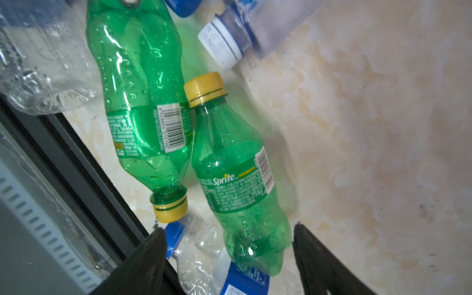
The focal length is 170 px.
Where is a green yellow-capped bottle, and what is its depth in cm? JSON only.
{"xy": [230, 162], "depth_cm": 11.4}
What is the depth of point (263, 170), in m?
0.124
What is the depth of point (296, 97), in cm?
15.6
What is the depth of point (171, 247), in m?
0.163
